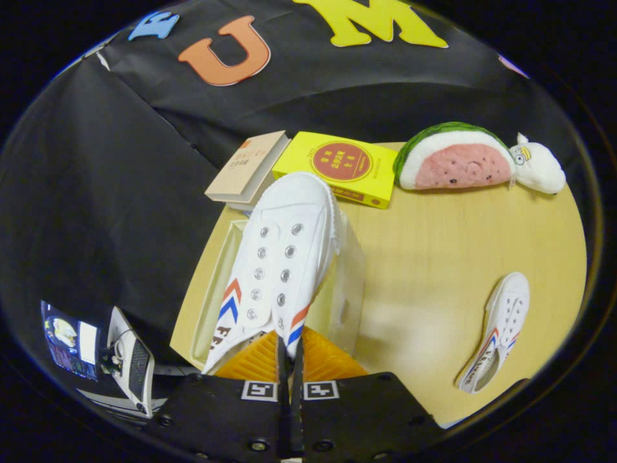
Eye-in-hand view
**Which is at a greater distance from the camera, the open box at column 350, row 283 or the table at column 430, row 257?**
the table

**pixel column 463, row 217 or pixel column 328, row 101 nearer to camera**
pixel column 463, row 217

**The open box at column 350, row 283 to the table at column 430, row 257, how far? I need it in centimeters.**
17.7 centimeters

